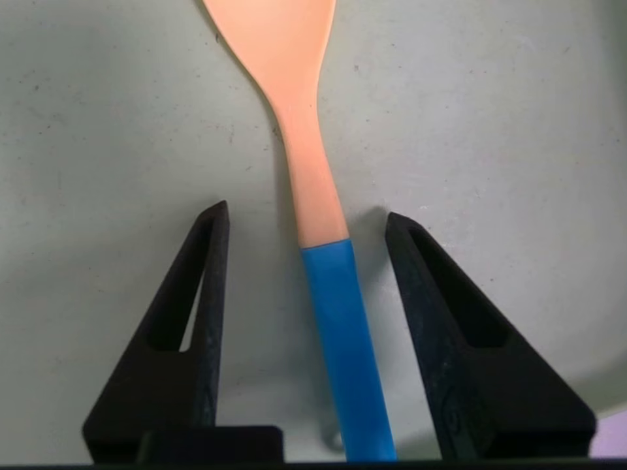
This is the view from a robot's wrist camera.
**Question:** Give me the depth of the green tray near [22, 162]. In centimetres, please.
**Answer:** 11.4cm.

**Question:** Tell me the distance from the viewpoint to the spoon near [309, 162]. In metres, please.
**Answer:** 0.117m.

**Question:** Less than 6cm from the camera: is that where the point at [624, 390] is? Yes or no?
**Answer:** No.

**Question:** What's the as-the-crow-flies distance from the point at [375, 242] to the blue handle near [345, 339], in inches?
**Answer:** 1.2in.

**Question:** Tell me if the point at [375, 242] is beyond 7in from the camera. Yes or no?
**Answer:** No.

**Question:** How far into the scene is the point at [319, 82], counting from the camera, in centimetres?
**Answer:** 12.2cm.

